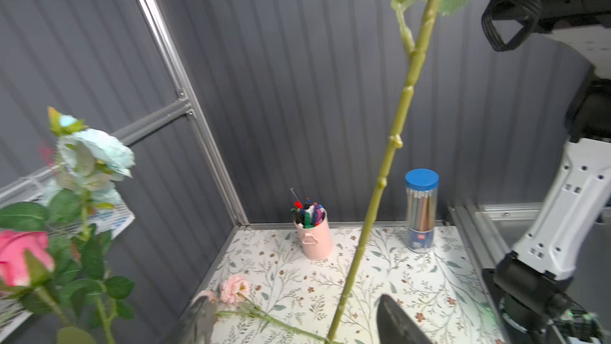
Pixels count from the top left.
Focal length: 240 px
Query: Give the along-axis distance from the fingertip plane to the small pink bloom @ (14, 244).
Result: about 11.9 centimeters
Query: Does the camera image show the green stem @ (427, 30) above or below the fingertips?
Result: above
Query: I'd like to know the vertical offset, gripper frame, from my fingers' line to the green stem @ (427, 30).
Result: 9.1 centimeters up
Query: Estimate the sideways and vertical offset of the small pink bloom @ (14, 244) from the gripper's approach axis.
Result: 27.6 centimeters left and 8.1 centimeters down
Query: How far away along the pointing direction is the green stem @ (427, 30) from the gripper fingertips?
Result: about 3.4 centimeters
